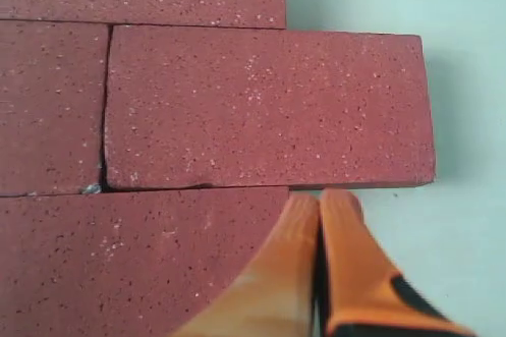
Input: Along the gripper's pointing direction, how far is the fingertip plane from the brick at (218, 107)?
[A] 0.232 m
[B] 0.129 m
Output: [A]
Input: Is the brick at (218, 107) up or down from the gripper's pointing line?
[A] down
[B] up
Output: [A]
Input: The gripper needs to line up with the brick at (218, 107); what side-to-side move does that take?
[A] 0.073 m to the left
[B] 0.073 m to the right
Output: [A]
